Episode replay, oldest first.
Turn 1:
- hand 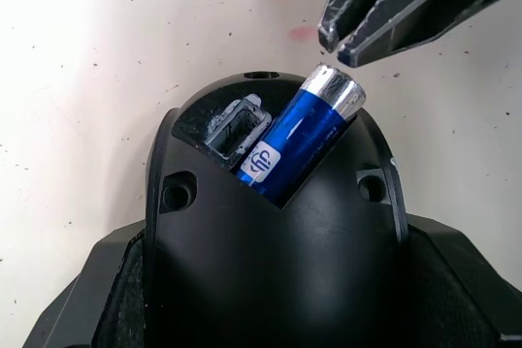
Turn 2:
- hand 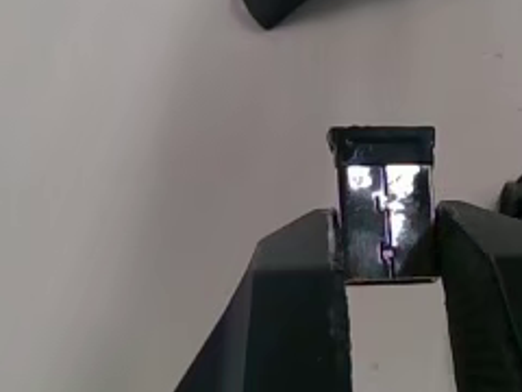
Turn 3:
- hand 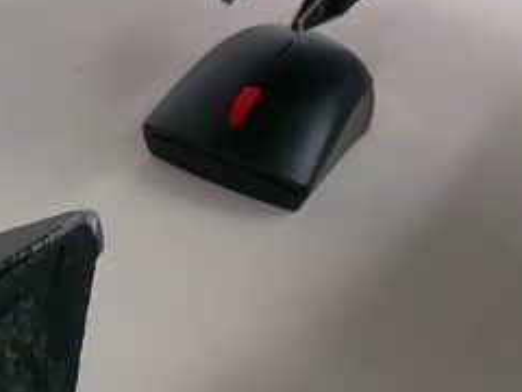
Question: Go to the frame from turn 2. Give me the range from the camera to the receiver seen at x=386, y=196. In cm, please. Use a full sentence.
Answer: Looking through the camera, the receiver seen at x=386, y=196 is about 9.8cm away.

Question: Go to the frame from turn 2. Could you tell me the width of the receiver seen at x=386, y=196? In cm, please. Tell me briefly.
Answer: The breadth of the receiver seen at x=386, y=196 is about 1.1cm.

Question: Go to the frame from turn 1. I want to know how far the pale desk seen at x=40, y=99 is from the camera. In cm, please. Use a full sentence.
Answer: Relative to the camera, the pale desk seen at x=40, y=99 sits at a depth of 11.2cm.

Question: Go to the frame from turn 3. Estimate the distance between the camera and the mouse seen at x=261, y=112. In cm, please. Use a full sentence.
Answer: The range from the camera to the mouse seen at x=261, y=112 is 27.1cm.

